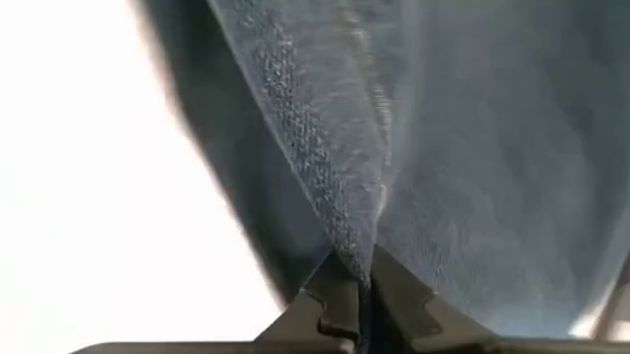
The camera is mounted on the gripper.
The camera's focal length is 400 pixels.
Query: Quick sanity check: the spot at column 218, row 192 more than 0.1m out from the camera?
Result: yep
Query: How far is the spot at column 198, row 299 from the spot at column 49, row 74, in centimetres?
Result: Close to 14.4cm.
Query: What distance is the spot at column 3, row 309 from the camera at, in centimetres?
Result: Somewhere near 19.9cm.
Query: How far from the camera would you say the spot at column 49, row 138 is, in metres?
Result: It's about 0.188m away.
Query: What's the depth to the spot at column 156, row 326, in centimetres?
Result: Around 23.4cm.
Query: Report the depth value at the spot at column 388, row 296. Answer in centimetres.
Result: That's 7.3cm.
